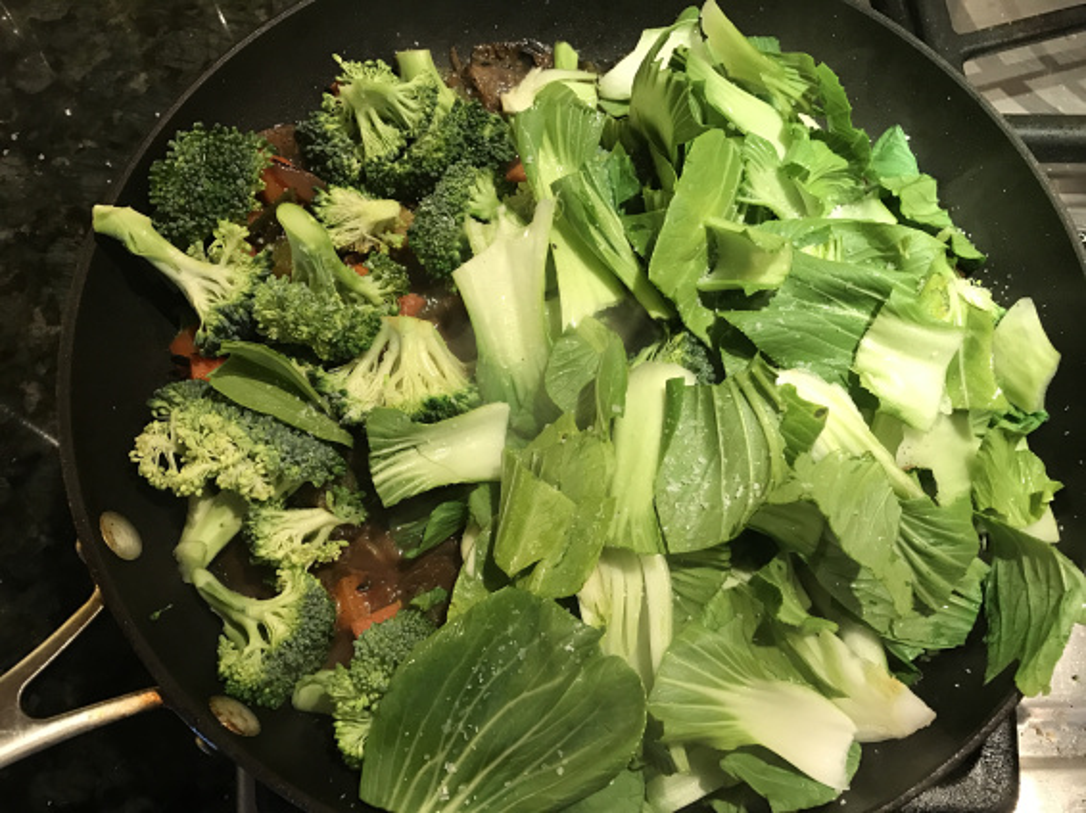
Input: Depth of pixel (745, 284) from the viewer, in mm? A rough figure will do.
Output: 331 mm
Input: whats closer to the camera the broccoli stem seen at (167, 257) or pixel (35, 188)
Output: the broccoli stem seen at (167, 257)
Input: Please tell me the depth of the broccoli floret seen at (227, 447) as seen from the camera. Give it in mm. A rough figure will do.
Output: 336 mm
Input: depth of pixel (710, 637)
Give it in mm. A rough figure will do.
Output: 313 mm
Input: What's the camera depth reading for pixel (254, 380), in mm? A rough figure will do.
Output: 345 mm
